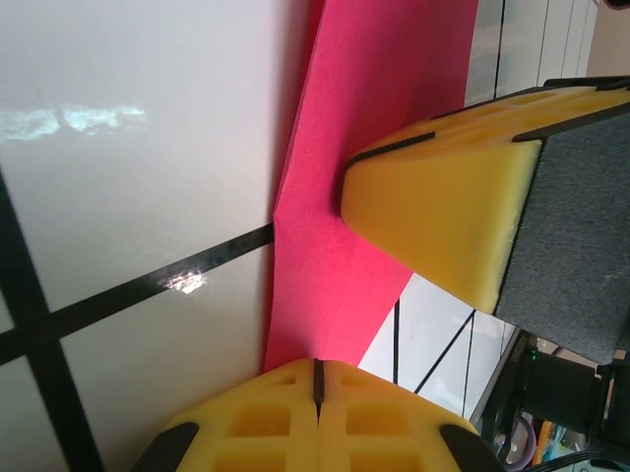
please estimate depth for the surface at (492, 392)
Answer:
about 13in
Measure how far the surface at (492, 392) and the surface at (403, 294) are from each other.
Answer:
about 10in
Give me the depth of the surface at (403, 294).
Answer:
about 6in
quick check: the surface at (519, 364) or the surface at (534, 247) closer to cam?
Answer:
the surface at (534, 247)
